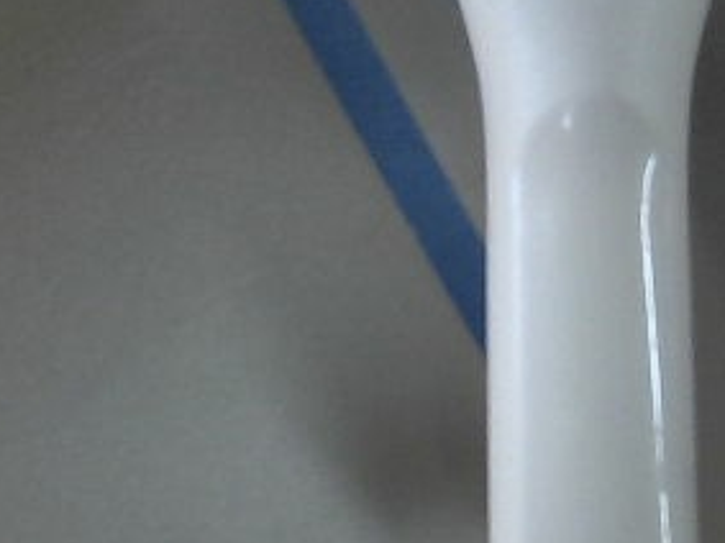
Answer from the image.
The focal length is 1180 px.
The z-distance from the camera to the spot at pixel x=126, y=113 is 21 cm.
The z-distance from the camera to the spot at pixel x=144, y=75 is 21 cm.
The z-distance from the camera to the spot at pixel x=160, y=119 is 21 cm.
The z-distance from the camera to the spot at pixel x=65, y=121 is 21 cm.
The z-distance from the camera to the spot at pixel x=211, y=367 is 21 cm.
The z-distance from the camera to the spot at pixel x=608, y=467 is 13 cm.
